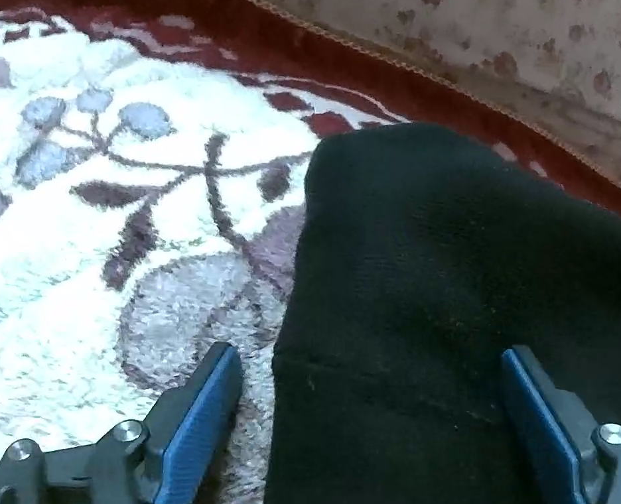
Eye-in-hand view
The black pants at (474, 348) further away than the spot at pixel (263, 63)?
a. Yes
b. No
b
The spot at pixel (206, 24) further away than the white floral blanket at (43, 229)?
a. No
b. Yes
b
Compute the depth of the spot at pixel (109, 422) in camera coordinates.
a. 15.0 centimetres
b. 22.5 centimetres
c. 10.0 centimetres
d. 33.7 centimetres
c
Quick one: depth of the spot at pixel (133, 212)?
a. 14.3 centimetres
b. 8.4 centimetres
a
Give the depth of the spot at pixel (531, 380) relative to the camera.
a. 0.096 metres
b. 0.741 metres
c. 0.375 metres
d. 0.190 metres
a
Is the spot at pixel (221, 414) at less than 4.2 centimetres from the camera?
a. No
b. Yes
a
